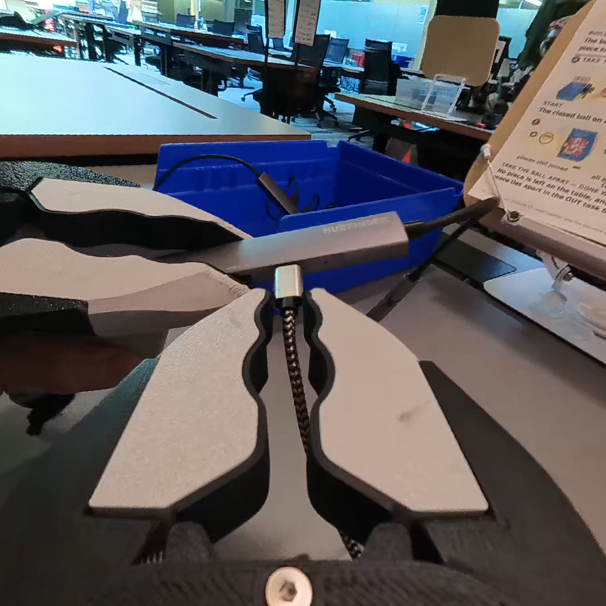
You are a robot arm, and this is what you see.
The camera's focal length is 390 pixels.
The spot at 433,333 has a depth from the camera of 38.5 centimetres.
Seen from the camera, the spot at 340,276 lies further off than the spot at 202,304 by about 26.9 centimetres.
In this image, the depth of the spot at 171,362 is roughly 9.2 centimetres.
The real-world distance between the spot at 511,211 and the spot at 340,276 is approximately 16.7 centimetres.
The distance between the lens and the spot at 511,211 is 37.7 centimetres.
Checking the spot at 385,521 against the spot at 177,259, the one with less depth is the spot at 385,521.
